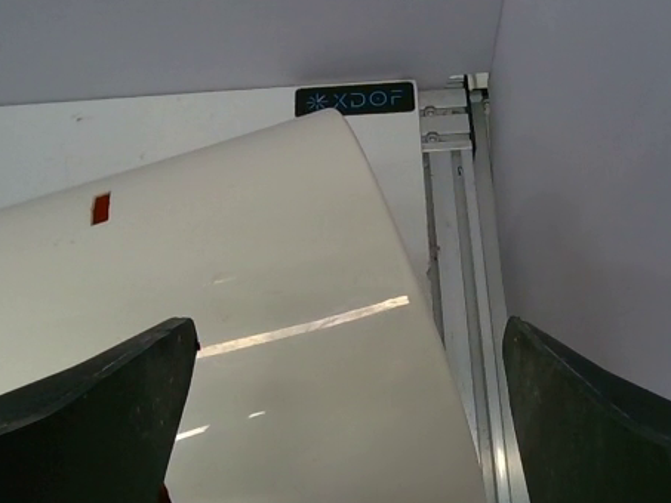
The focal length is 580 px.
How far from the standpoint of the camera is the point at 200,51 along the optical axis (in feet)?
1.693

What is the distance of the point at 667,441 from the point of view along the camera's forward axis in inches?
2.78

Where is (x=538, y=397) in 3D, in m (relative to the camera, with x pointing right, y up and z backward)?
(0.042, -0.030, -0.117)

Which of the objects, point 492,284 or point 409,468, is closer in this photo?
point 409,468

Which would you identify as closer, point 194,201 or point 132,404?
point 132,404

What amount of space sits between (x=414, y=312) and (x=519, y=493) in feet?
0.881

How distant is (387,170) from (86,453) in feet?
1.432

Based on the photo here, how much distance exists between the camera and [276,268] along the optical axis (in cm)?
21.3

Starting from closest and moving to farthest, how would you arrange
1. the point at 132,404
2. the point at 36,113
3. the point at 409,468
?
the point at 132,404, the point at 409,468, the point at 36,113

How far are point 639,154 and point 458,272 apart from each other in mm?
262

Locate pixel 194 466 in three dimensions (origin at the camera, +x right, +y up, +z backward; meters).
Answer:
(-0.047, -0.072, -0.193)

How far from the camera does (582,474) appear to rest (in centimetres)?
9.3

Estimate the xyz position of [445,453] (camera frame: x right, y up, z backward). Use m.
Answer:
(0.039, -0.073, -0.203)

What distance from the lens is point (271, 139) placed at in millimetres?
252

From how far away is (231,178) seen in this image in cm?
23.7

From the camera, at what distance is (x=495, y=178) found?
51.9 centimetres

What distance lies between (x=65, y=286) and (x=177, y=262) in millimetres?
41

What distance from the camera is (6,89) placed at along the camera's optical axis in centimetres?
56.2

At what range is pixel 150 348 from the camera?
124 millimetres

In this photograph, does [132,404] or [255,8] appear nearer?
[132,404]

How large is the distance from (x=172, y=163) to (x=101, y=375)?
0.543ft

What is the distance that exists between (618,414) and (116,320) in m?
0.173

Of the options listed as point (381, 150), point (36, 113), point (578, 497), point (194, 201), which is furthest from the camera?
point (36, 113)
